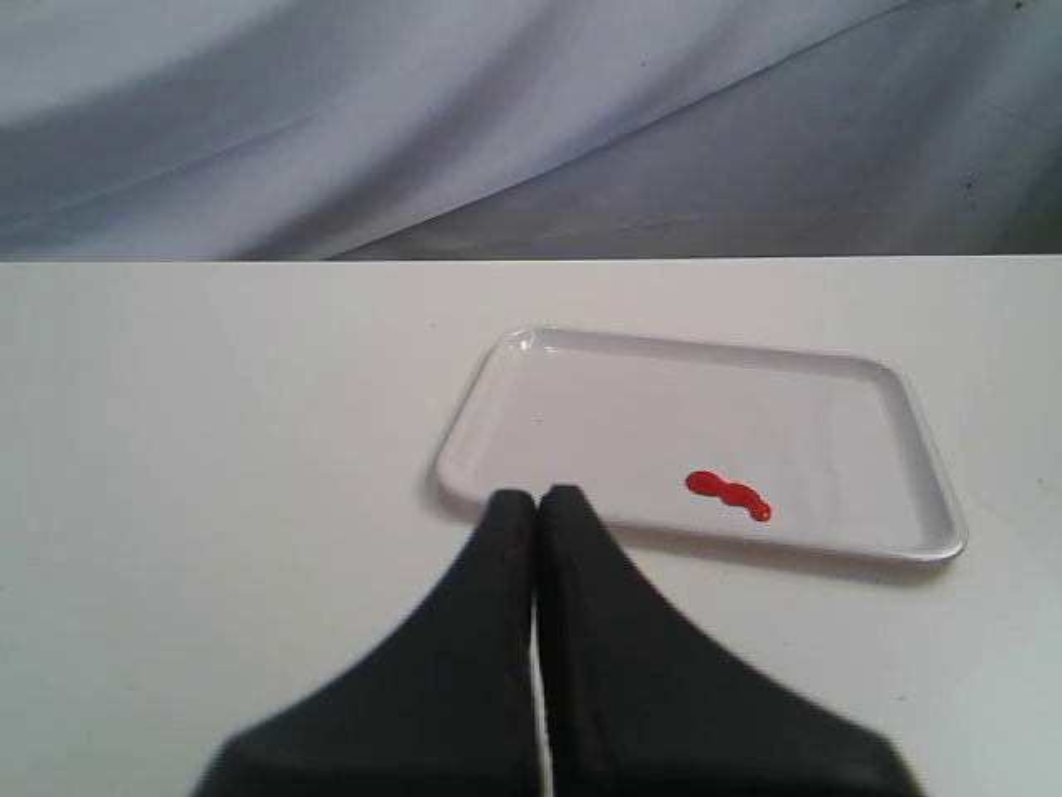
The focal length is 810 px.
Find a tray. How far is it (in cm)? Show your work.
Location: (863, 415)
Edges: (464, 402), (942, 470)
Span in pixels = √((942 − 464)² + (470 − 402)²) = 483 px
True span ≈ 26.7 cm
Distance from the camera = focal length × true span ÷ span in pixels = 810 × 26.7 ÷ 483 = 44.8 cm
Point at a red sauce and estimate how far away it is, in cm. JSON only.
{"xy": [729, 493], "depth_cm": 43.0}
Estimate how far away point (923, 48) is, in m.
1.110
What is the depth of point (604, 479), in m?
0.443
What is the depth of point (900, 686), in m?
0.329
